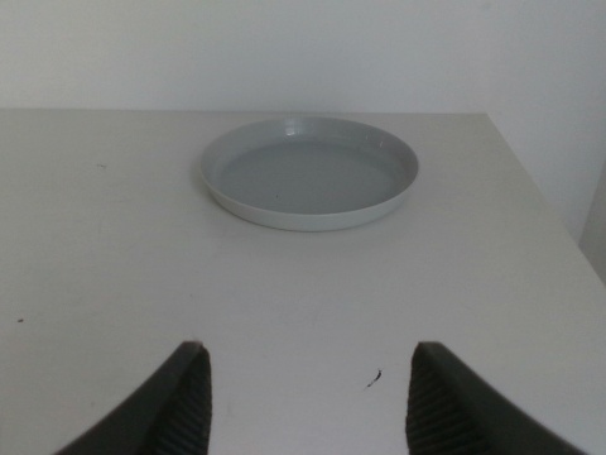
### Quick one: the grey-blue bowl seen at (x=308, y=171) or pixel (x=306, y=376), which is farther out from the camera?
the grey-blue bowl seen at (x=308, y=171)

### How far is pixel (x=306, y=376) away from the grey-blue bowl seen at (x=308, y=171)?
24 cm

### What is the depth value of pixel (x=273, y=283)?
38 cm

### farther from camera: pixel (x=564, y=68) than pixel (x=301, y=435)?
yes

